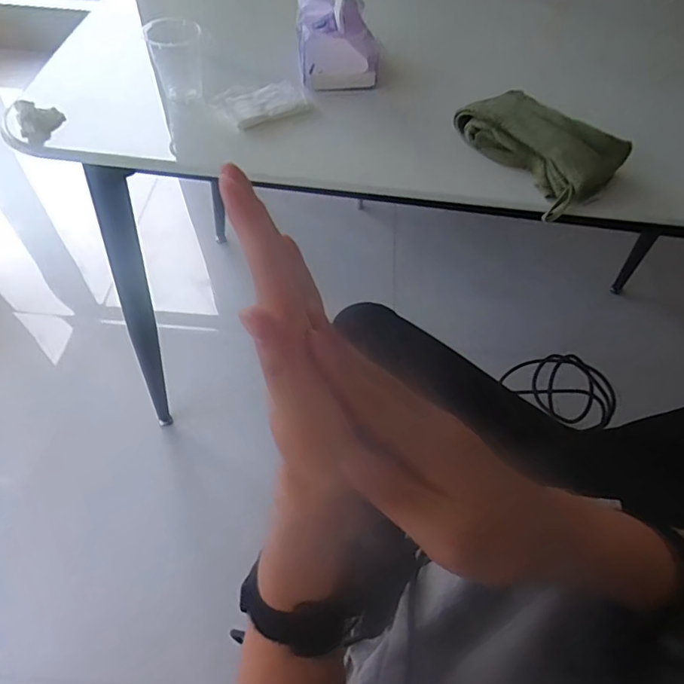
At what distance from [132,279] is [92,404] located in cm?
190.3

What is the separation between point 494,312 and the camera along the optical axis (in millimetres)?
1688

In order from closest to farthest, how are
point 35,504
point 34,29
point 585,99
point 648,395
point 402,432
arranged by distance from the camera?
1. point 402,432
2. point 585,99
3. point 648,395
4. point 34,29
5. point 35,504

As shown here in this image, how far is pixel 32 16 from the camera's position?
1.959m

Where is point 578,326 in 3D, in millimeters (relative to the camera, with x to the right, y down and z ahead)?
(695, -45, 1500)

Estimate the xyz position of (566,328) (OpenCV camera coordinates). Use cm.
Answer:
(67.6, -4.0, 153.7)

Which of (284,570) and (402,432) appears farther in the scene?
(284,570)

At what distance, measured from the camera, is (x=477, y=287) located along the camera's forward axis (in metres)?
1.665

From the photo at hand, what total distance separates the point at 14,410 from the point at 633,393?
8.142ft

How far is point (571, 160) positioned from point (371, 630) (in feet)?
1.693

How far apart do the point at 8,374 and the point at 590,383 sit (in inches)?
95.58

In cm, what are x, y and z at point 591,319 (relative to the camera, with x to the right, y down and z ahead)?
(70.6, -6.5, 144.1)

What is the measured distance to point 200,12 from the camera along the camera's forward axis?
1744 millimetres

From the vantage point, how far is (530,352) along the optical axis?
1.690 metres

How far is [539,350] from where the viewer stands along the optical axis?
1.660m

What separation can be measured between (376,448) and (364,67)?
598mm

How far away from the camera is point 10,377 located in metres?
2.284

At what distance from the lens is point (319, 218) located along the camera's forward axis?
69.28 inches

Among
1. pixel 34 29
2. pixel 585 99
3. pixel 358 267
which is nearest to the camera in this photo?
pixel 585 99

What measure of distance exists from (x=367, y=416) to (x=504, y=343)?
1.601 meters

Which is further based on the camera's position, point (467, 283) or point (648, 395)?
point (467, 283)

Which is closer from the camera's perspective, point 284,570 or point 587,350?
point 284,570

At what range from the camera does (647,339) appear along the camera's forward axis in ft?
4.285
